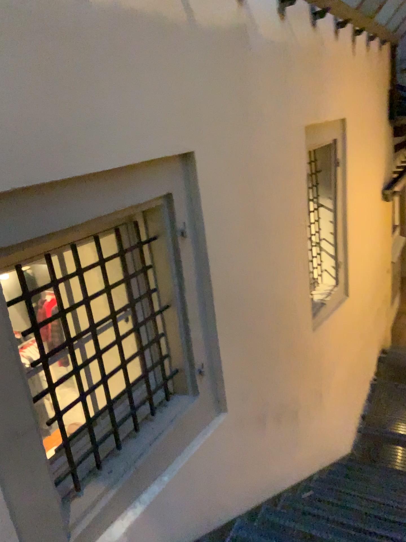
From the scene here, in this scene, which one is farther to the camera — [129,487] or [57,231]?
[129,487]

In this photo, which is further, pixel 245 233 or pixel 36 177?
pixel 245 233

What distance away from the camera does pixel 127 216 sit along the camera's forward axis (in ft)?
6.10

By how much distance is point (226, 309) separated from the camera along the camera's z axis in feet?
7.68

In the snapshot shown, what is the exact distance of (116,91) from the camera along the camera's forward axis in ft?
5.01

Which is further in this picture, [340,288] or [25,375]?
[340,288]

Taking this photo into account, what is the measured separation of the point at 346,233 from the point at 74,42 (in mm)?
3630

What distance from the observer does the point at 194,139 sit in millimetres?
1990

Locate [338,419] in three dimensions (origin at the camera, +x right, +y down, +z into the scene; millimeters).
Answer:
(1372, 1550, 4531)

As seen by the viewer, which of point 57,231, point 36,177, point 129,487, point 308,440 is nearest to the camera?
point 36,177

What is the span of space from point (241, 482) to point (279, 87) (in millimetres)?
2364

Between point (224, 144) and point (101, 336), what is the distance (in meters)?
1.10

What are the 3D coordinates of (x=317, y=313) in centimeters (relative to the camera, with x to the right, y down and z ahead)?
(102, 43, 400)

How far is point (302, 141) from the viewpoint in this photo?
10.7 ft

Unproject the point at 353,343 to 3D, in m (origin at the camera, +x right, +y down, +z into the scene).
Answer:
(1.66, 0.86, 4.95)

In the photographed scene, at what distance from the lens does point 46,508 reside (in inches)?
54.4

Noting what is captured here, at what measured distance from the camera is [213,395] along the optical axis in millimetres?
2324

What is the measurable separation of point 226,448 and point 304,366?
137 cm

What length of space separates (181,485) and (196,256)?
3.36 feet

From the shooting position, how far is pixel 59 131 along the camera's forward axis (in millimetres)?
1323

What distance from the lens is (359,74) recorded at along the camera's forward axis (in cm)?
442

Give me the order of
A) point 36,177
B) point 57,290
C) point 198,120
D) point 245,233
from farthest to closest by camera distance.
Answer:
point 245,233 → point 198,120 → point 57,290 → point 36,177

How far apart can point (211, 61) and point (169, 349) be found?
1350 millimetres
